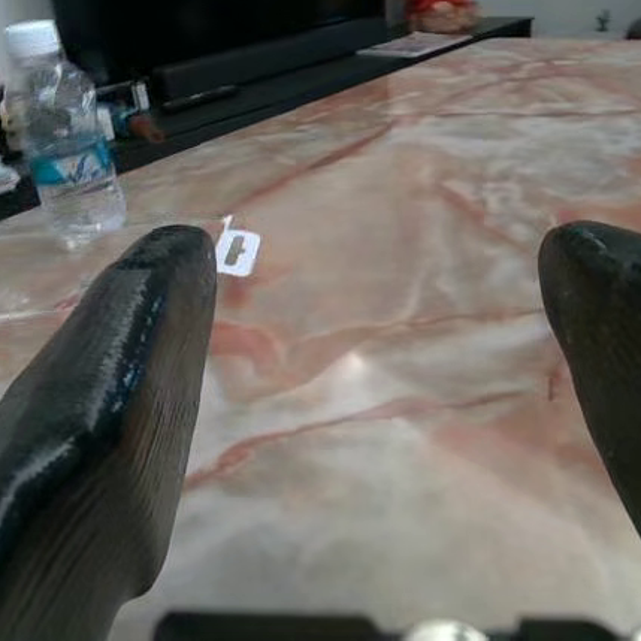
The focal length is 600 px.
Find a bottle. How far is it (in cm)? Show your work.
Position in the image: (51, 96)
Endpoints: (23, 23), (100, 233)
Apparent size = sqrt((100 - 23)^2 + (233 - 23)^2) = 224 px
Actual size: about 13.3 cm
Depth = focal length * actual size / apparent size = 600 * 13.3 / 224 = 35.6 cm
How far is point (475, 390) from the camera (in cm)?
23.3
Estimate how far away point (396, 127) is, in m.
0.536
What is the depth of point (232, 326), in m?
0.295
